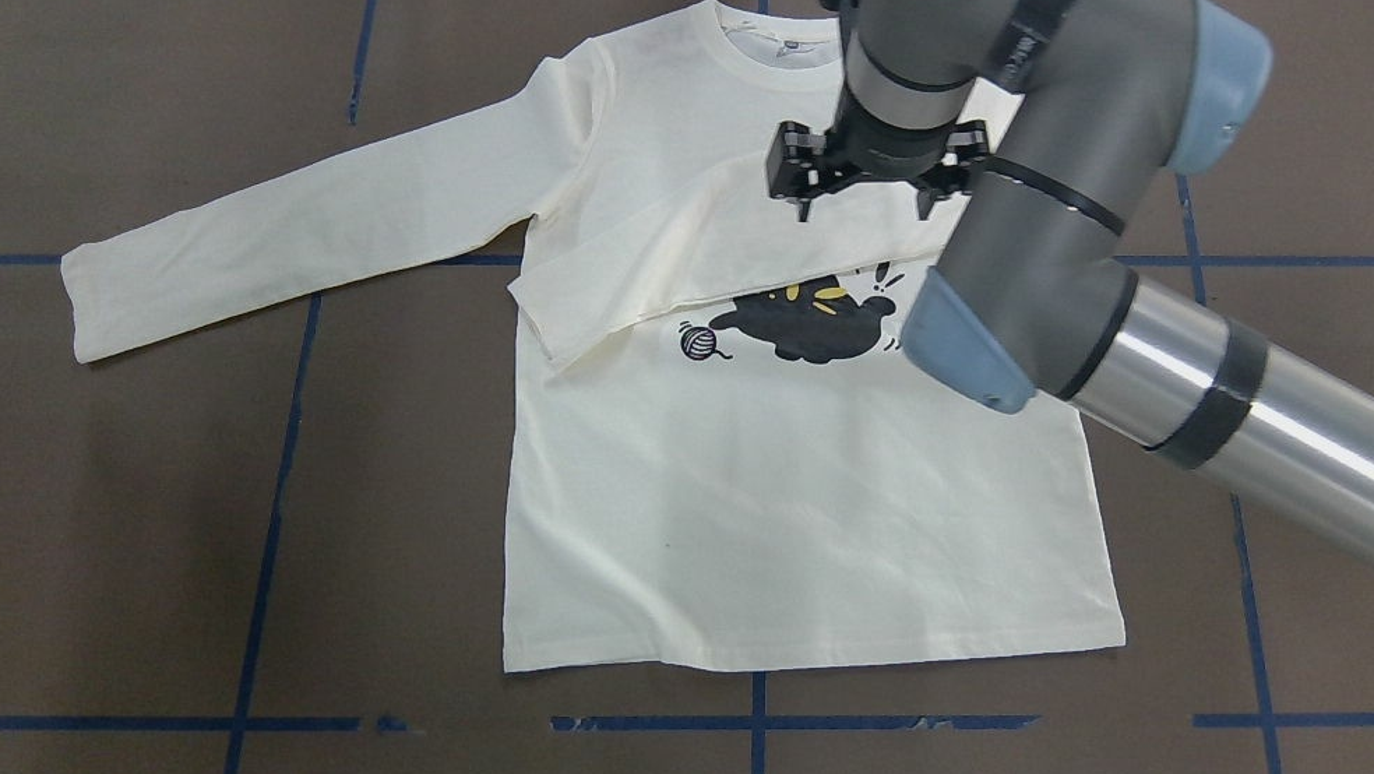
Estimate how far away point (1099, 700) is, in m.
0.765
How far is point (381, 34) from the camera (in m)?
0.981
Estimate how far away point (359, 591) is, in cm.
78.9
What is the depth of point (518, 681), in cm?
76.4
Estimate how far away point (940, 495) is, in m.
0.819
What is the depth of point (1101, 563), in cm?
79.7
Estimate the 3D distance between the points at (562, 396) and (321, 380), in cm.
21.2
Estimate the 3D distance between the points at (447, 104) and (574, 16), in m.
0.157
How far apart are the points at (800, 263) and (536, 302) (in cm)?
24.1
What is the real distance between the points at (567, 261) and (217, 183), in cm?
35.1
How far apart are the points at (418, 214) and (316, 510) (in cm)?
28.2
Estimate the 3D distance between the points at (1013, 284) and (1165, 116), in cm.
10.5
